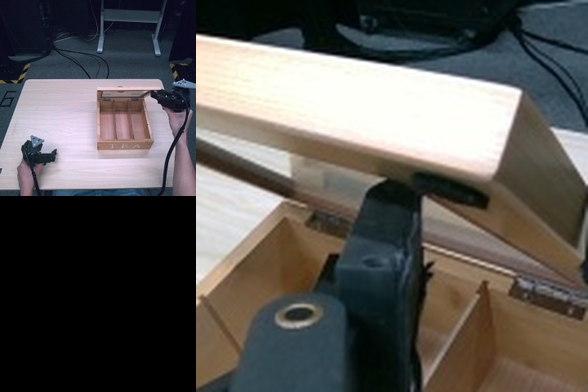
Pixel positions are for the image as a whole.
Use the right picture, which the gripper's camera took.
Camera distance of the lid @ <297, 104>? Answer in a sentence. Measured from the camera, the lid @ <297, 104> is 86 mm away.
Which one's further back, the surface at <430, 327> or the surface at <396, 141>? Answer in a sentence. In terms of distance to the camera, between the surface at <430, 327> and the surface at <396, 141> the larger belongs to the surface at <430, 327>.
How far away from the viewer does the surface at <472, 43> sit? Answer in a sentence. The surface at <472, 43> sits 1859 mm from the camera.
Which lies at the greater depth: the surface at <282, 236> or the surface at <382, 25>? Answer in a sentence. When the surface at <282, 236> and the surface at <382, 25> are compared by camera distance, the farther is the surface at <382, 25>.
How far away from the viewer does the surface at <472, 54> sit? Answer in a sentence. From the lens, the surface at <472, 54> is about 1843 mm away.
Report the depth value at the surface at <562, 33>. Answer in a sentence. The estimated depth of the surface at <562, 33> from the camera is 1819 mm.
